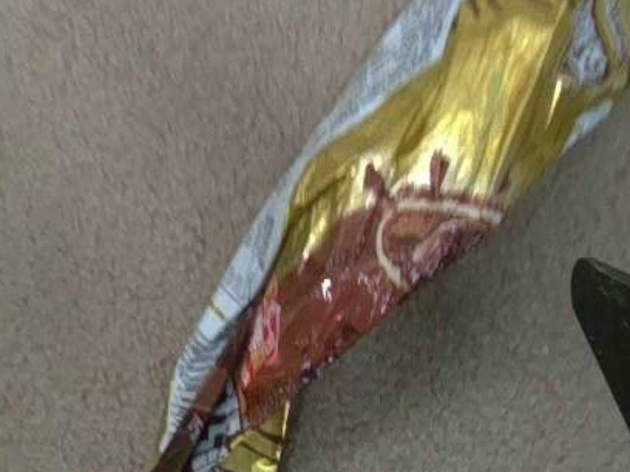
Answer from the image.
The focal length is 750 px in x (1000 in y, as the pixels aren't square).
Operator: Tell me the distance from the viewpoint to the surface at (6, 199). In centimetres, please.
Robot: 25.9 centimetres.
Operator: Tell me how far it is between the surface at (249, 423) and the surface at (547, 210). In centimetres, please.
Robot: 9.5 centimetres.
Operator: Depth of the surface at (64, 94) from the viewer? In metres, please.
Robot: 0.262 metres.
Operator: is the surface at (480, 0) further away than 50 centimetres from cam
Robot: No.
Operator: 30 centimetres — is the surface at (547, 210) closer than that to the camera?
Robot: Yes.
